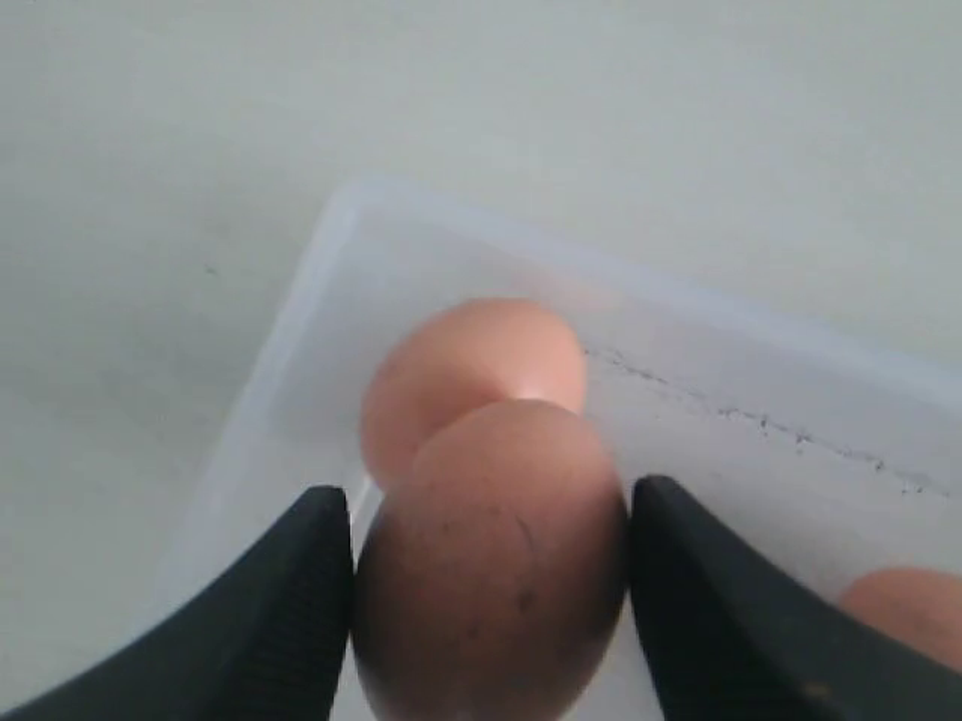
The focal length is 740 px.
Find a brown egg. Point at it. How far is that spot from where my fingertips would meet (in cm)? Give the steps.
Where the fingertips would meet: pixel (488, 539), depth: about 12.0 cm
Brown egg: pixel (489, 594), depth: about 10.0 cm
Forward = object depth - fingertip depth = 10.0 - 12.0 = -2.0 cm
Right of the fingertips: about 0.0 cm
Down from the fingertips: about 0.2 cm
Straight-line distance = sqrt(forward^2 + right^2 + down^2) = sqrt((-2.0)^2 + 0.0^2 + 0.2^2) = 2.0 cm
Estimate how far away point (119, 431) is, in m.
0.231
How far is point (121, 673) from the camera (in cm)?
6.9
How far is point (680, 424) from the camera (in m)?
0.196
